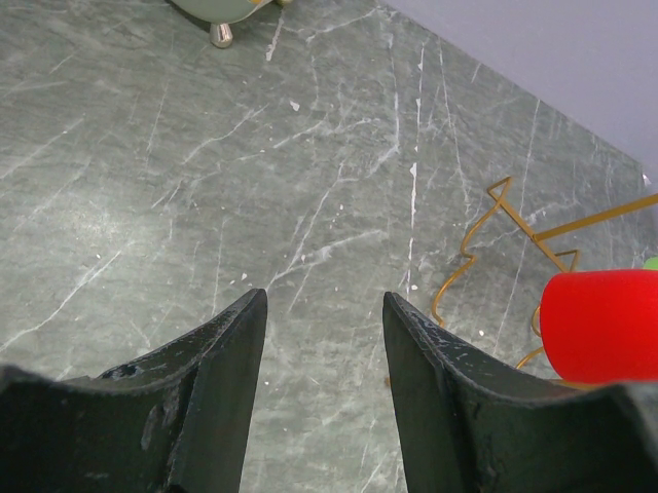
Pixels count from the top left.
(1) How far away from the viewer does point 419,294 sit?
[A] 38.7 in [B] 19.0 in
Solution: [B]
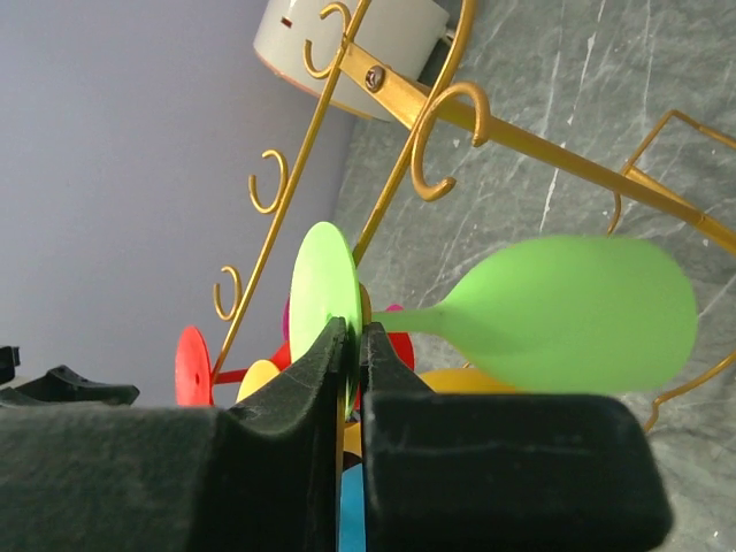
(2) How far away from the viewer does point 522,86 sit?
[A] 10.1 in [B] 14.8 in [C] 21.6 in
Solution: [C]
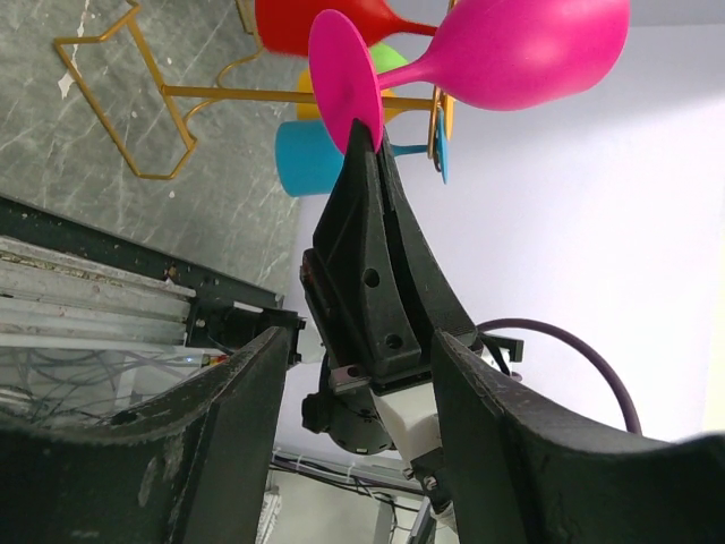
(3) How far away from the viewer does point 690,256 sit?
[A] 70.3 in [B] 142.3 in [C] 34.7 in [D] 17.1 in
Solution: [C]
